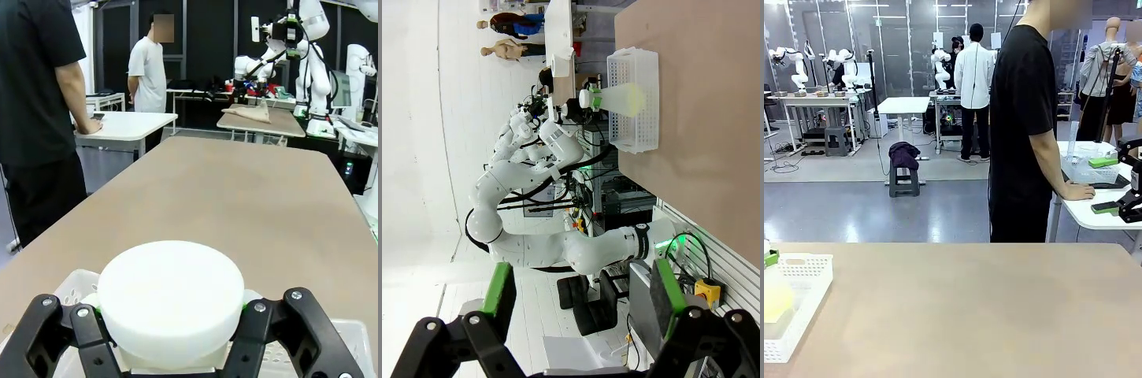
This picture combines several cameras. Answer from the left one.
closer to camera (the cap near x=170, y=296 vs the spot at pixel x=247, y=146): the cap near x=170, y=296
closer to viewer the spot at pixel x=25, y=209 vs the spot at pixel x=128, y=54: the spot at pixel x=25, y=209
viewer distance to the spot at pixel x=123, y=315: 83mm
